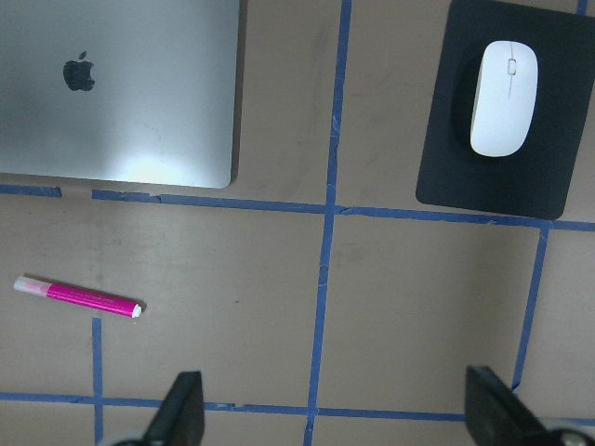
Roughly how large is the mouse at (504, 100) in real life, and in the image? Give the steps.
Physical span ≈ 11.2 cm
Edges: (496, 156), (513, 42)
Span in the image = sqrt((513 - 496)^2 + (156 - 42)^2) = 115 px
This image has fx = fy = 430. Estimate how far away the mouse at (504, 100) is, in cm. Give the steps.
Distance from the camera = focal length * physical span / span in the image = 430 * 11.2 / 115 = 41.9 cm
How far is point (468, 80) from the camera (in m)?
0.44
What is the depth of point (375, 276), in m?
0.48
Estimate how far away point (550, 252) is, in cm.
47.6
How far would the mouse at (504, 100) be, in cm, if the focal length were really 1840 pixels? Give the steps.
Distance from the camera = focal length * physical span / span in the image = 1840 * 11.2 / 115 = 179.2 cm
